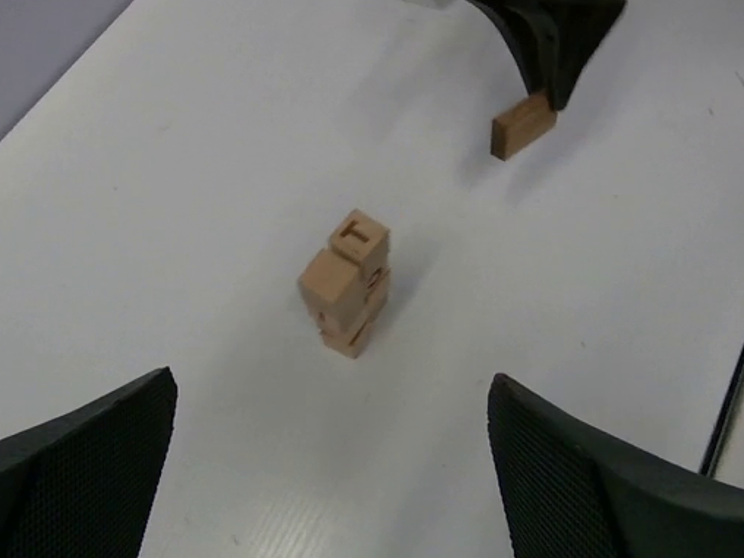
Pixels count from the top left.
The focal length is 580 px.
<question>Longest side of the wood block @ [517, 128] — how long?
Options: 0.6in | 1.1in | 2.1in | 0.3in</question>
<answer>2.1in</answer>
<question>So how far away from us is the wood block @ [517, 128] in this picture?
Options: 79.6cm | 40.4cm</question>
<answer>40.4cm</answer>
